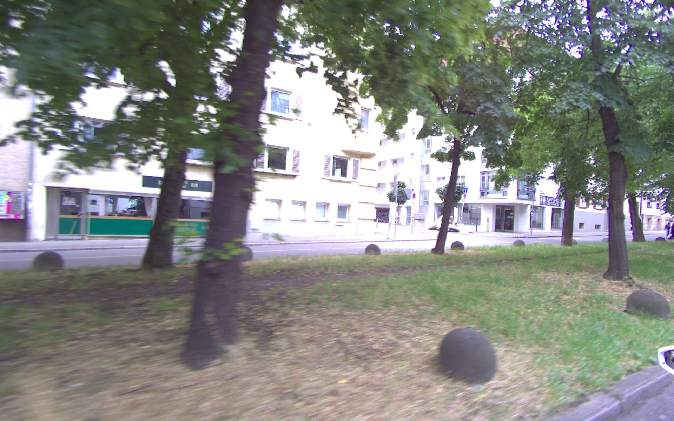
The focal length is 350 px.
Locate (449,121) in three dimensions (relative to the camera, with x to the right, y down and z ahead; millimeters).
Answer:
(1254, -1009, 3947)

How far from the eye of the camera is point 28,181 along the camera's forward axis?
533 inches

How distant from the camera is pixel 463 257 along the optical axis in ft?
30.5

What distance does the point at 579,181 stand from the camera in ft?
35.6

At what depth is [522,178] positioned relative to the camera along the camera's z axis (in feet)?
82.2

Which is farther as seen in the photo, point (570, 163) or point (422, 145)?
point (422, 145)

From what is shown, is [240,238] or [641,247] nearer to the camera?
[240,238]

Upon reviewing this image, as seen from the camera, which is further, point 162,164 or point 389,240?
point 389,240

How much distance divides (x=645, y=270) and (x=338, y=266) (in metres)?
6.85

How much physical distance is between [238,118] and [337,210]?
60.3 ft

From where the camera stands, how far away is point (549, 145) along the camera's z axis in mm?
13250

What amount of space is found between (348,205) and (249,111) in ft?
60.7

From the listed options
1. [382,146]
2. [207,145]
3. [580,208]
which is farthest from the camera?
[382,146]

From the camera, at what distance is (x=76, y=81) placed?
96.4 inches

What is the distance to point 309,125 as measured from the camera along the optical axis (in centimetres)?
267

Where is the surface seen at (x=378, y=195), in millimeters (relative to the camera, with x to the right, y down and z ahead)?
(5084, -2231, 44745)

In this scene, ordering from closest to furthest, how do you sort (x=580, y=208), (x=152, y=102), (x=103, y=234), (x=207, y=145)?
(x=207, y=145)
(x=152, y=102)
(x=103, y=234)
(x=580, y=208)

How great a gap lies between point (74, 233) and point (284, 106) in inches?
636

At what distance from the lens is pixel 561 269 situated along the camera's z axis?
24.4 ft

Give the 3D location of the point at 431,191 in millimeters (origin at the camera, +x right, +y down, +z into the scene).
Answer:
(9797, -2193, 36600)

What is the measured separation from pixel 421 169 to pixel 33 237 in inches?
1341

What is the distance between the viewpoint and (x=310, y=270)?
278 inches

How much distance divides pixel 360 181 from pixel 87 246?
14081 mm
